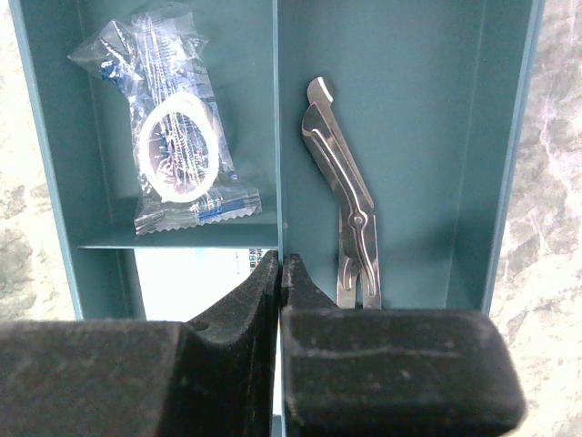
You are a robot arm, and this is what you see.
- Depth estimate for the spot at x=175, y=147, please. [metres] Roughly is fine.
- 0.14 meters.
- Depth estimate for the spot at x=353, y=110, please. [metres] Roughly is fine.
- 0.14 meters.
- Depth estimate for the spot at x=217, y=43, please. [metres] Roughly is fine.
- 0.15 meters.
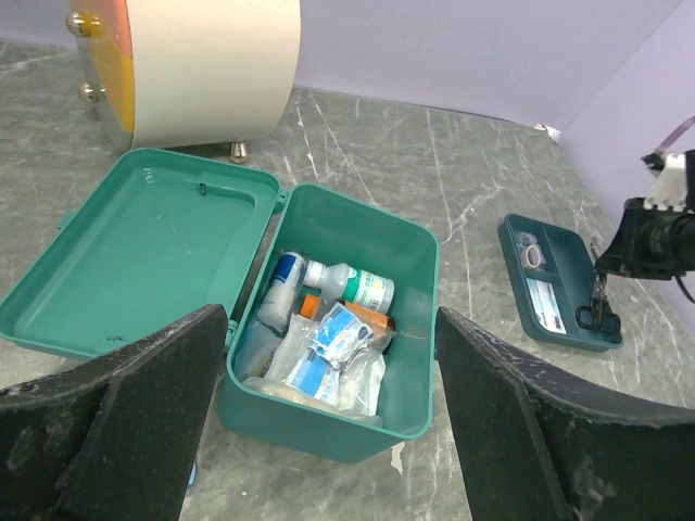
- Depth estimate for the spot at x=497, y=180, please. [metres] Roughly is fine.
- 0.76 meters.
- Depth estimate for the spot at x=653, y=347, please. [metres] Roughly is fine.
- 0.65 meters.
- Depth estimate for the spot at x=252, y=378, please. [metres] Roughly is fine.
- 0.32 meters.
